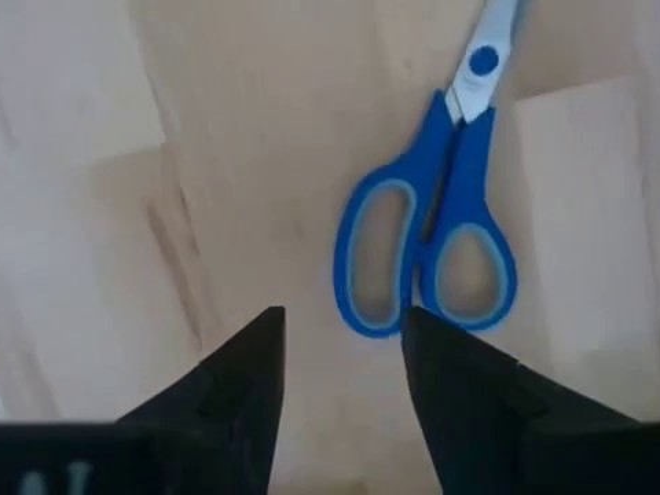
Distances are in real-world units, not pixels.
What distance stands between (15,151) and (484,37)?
0.214m

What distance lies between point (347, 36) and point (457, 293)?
12.1 cm

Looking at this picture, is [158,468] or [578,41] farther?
[578,41]

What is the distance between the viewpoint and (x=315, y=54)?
18.4 centimetres

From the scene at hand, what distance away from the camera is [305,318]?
0.215 m

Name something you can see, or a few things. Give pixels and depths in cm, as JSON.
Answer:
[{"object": "scissors", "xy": [436, 226], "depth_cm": 19.3}]

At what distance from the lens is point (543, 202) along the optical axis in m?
0.195

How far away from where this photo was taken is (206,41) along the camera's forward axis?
18.4 centimetres

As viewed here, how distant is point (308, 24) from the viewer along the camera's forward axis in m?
0.181

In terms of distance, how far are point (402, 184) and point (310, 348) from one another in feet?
0.298

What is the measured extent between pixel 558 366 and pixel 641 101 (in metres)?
0.121

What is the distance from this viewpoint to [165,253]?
8.27 inches

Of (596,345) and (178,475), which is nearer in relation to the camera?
(178,475)

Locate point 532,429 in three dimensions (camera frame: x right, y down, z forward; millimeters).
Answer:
(27, 24, 60)

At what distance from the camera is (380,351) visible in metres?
0.216

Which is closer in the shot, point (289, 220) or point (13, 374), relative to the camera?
point (289, 220)

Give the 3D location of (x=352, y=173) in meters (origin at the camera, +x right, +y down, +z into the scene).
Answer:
(0.010, -0.032, 0.195)

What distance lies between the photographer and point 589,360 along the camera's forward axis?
0.212m
